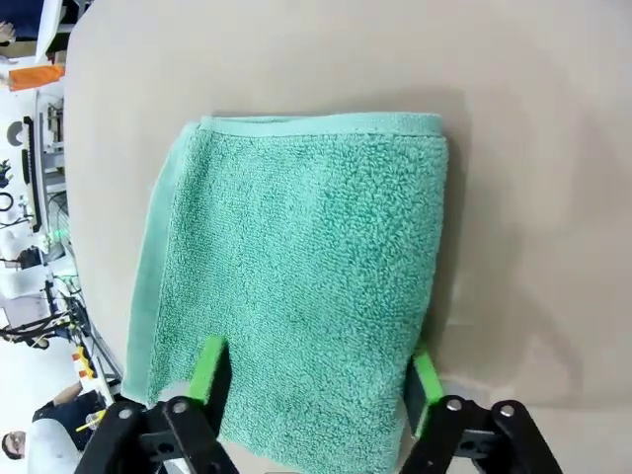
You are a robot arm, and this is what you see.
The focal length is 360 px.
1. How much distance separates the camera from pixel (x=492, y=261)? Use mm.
118 millimeters
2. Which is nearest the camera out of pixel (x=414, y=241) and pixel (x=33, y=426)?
Pixel (x=414, y=241)
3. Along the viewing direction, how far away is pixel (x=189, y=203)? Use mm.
180 millimeters
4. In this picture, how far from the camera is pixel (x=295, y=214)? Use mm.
141 millimeters
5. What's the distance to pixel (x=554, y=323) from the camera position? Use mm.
106 millimeters
